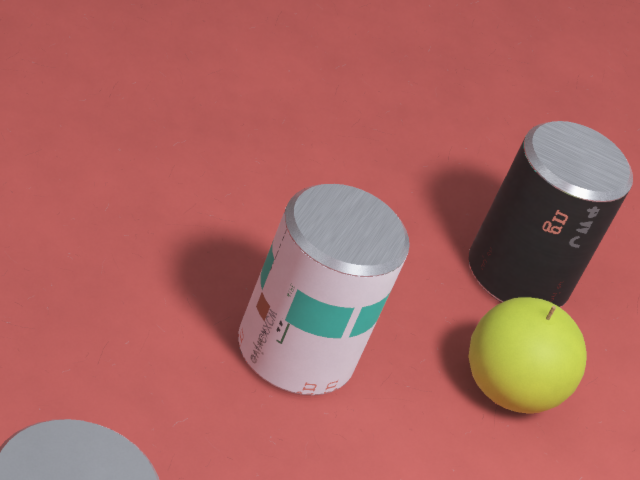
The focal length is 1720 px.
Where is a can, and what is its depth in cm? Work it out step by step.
Location: (550, 213)
Edges: (498, 191), (599, 242)
Apparent size = √((599 − 498)² + (242 − 191)²) = 113 px
Physical size ≈ 7.3 cm
Depth = focal length × physical size / apparent size = 1720 × 7.3 / 113 = 111.1 cm
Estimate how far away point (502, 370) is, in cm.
102.6
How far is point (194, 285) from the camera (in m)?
1.061
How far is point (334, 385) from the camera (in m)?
1.020
